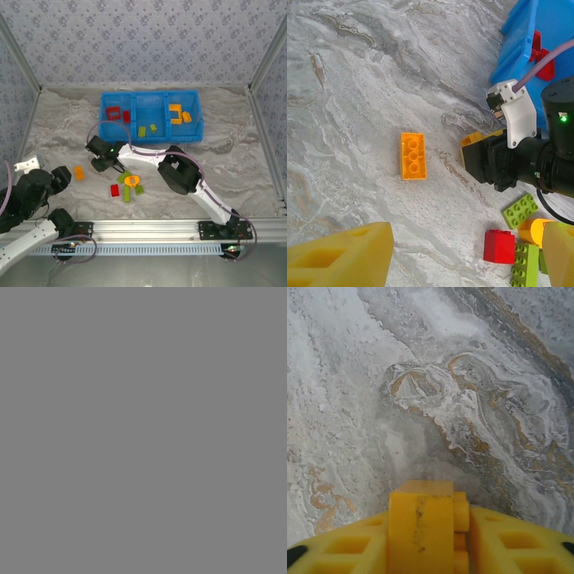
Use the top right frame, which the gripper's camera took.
**The orange brick at pixel (413, 156) left of the gripper? Return a boolean.**
True

**In the wrist image, what vertical offset does the red brick at pixel (499, 247) have from the end effector's pointing axis? (in millimetres) Use signs: + is down.**
191

**Operator check: the red brick at pixel (499, 247) left or right of TCP?**
right

